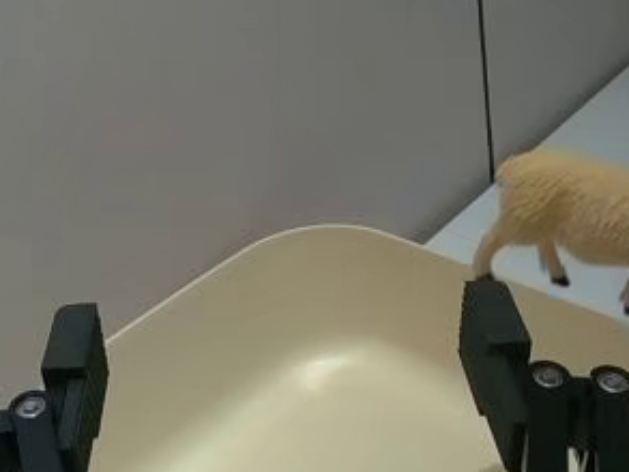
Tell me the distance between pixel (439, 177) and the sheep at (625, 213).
About 30.3 cm apart.

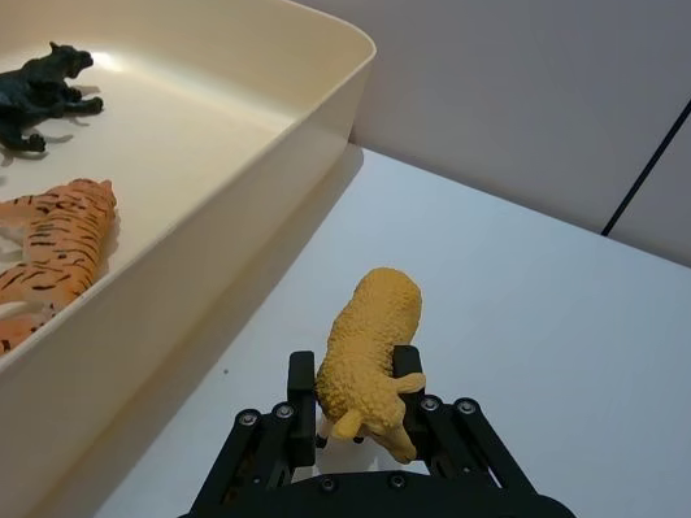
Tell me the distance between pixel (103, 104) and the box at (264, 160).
About 20.6 cm apart.

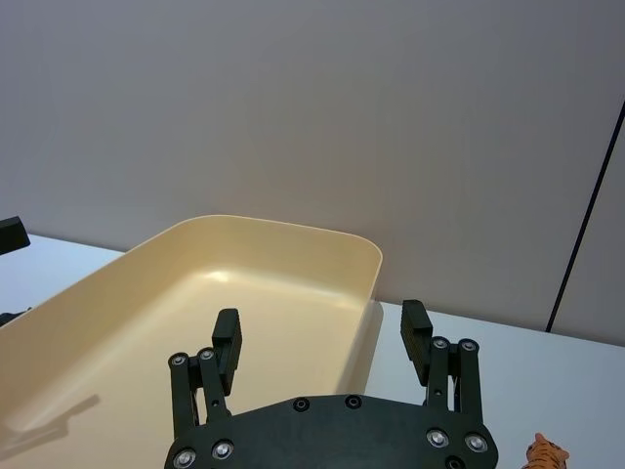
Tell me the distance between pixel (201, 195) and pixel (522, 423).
About 41.1 cm apart.

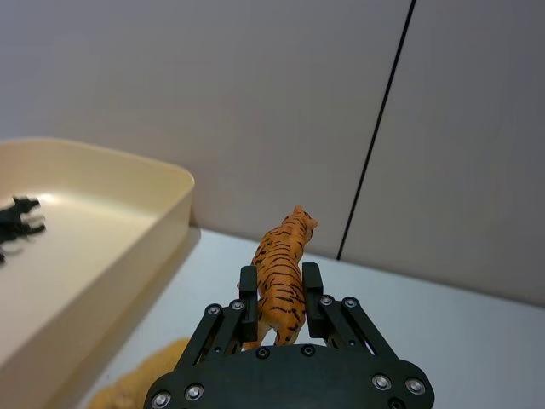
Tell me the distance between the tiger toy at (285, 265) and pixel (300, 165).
About 24.8 cm apart.

